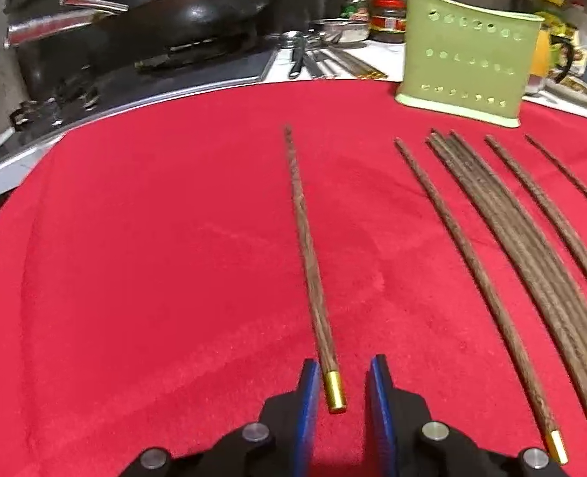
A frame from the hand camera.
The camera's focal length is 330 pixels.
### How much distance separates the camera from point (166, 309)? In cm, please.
15.9 centimeters

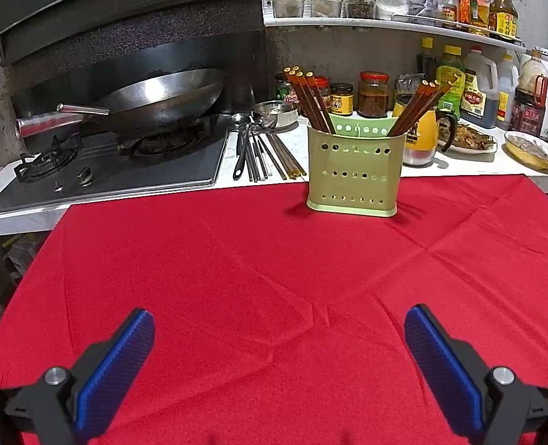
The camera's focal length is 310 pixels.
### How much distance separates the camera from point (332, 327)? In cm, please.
31.0 centimeters

